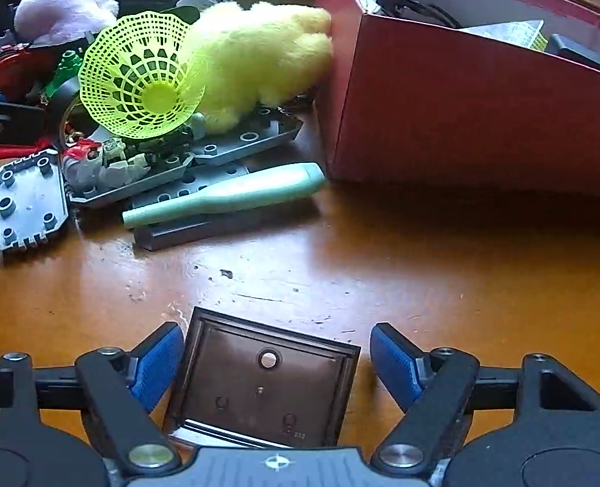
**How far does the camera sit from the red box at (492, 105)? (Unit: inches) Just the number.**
8

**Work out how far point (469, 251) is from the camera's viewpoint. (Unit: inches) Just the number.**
8

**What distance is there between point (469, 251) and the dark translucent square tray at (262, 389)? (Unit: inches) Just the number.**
5

